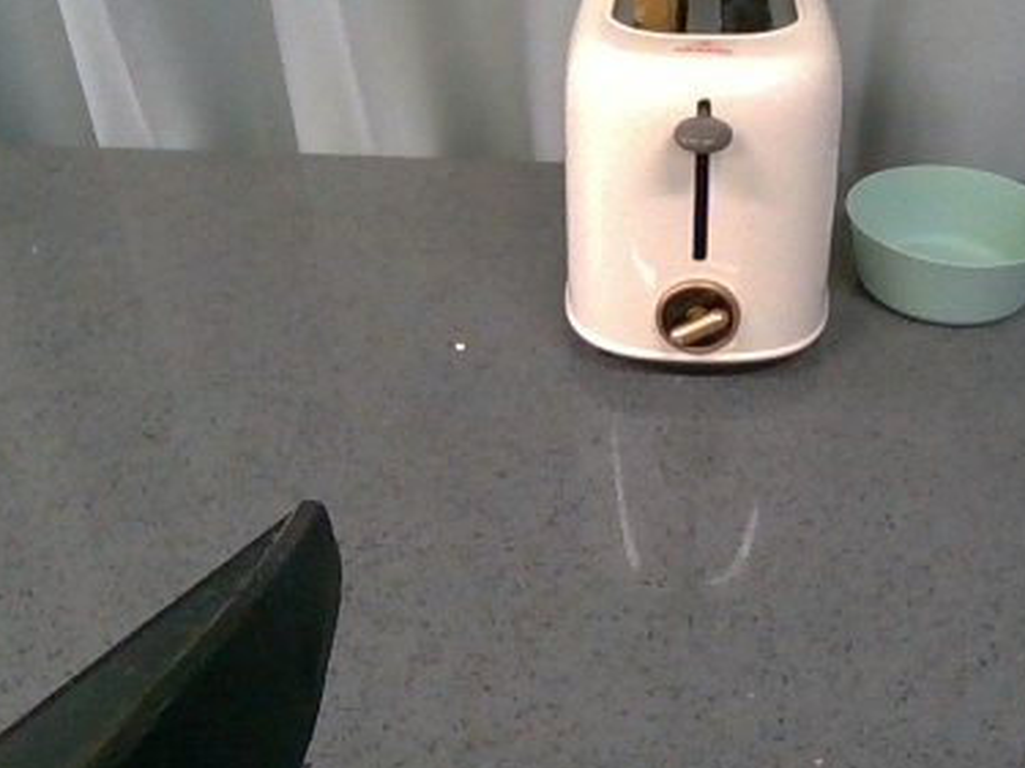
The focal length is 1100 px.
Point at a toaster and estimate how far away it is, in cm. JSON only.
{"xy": [701, 132], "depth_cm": 44.8}
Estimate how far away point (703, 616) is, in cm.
41.5
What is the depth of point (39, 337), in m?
0.577
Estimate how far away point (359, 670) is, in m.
0.390
